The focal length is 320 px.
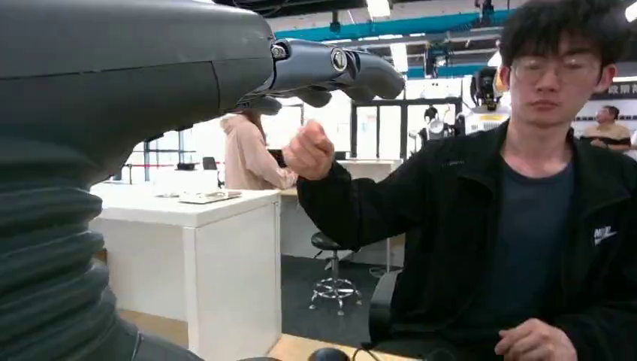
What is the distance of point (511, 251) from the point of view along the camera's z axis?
588mm

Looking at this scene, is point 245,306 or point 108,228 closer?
point 245,306

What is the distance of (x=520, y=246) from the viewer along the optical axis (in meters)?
0.583

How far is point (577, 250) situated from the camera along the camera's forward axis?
0.550m

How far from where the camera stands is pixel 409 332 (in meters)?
0.652

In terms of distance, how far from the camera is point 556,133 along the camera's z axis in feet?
1.782

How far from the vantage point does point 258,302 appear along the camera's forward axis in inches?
18.80

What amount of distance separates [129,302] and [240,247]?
0.356m

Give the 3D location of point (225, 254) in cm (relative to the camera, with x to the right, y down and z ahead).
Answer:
(-12.1, 8.9, 39.8)

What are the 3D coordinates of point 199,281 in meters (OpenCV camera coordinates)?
(-0.141, 0.112, 0.362)

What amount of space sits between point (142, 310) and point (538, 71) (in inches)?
31.59

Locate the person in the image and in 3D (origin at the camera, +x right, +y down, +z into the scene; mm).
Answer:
[526,210], at (366, 50, 575)

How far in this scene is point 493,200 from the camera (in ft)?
1.921

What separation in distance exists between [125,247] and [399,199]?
0.537 metres

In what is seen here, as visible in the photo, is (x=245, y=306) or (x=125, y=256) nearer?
(x=245, y=306)

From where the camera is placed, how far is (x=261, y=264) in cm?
47.7

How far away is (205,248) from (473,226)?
48.1cm
